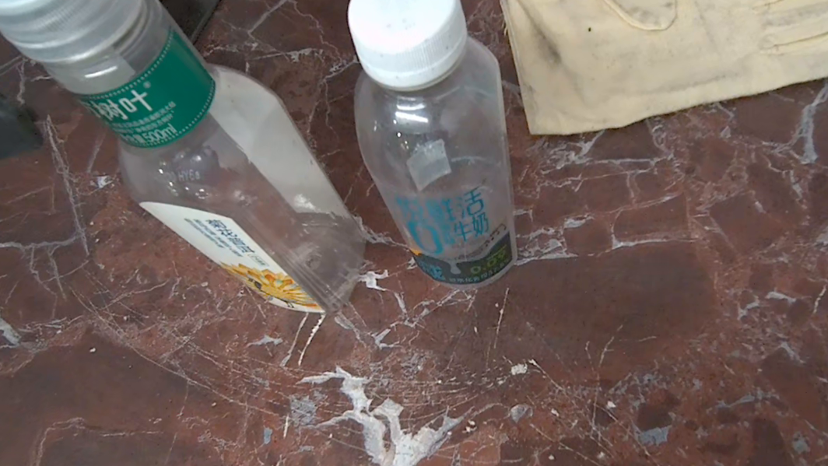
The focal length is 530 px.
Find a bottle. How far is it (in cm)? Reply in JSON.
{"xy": [222, 172], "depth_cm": 20.8}
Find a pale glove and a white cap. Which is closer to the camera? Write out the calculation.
Pale glove: pixel (653, 29), depth ≈ 36.6 cm
White cap: pixel (409, 29), depth ≈ 17.6 cm
Comparison: 17.6 < 36.6
Closer: white cap
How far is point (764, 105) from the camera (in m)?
0.34
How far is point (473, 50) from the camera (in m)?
0.20
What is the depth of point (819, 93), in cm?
33.8
